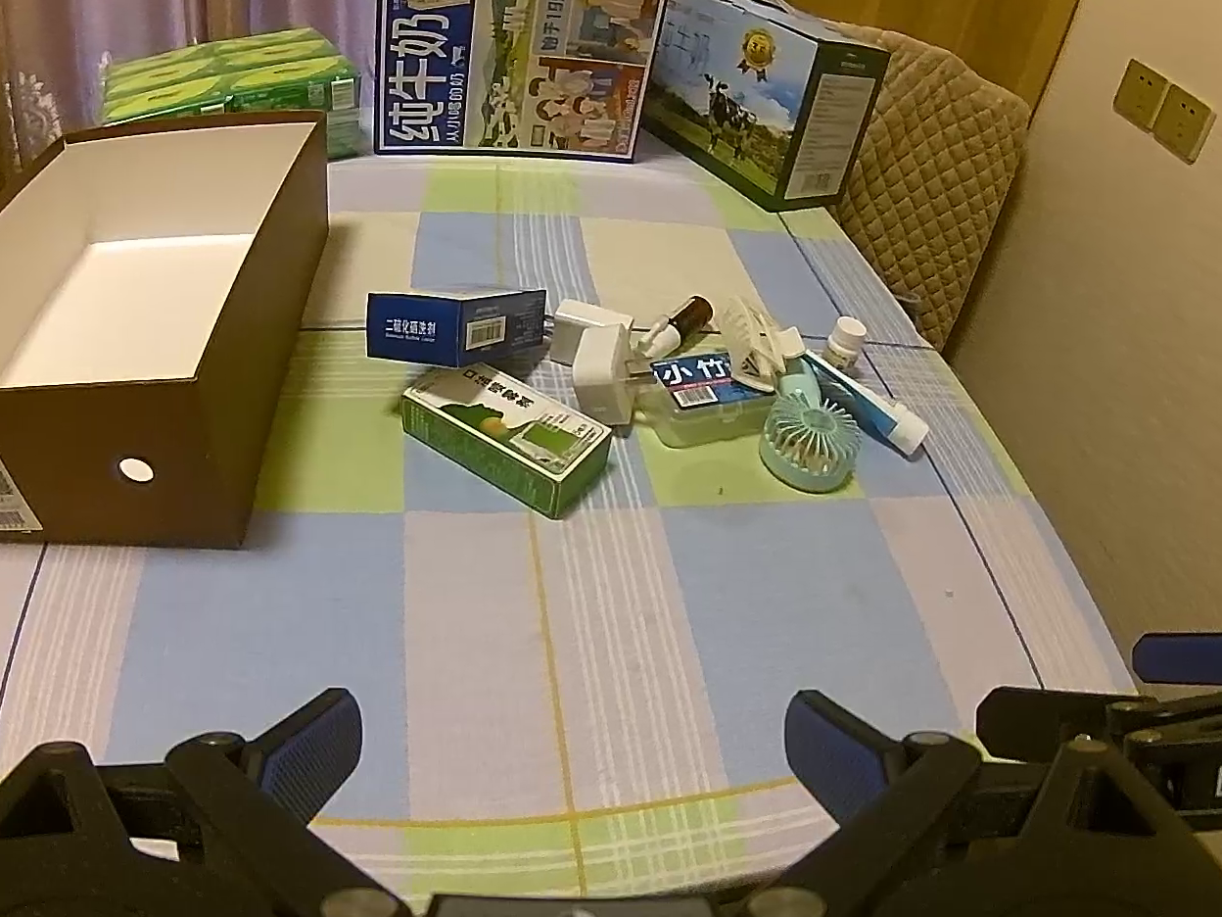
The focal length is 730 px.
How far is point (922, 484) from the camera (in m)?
0.475
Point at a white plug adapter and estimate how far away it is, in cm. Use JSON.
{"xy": [600, 360], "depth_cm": 43.2}
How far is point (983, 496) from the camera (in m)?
0.478
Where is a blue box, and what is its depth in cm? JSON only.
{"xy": [456, 325], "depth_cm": 38.3}
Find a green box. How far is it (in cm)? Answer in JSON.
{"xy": [507, 438], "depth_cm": 40.4}
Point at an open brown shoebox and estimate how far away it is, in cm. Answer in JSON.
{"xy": [104, 330], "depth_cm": 46.0}
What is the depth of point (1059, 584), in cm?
43.1
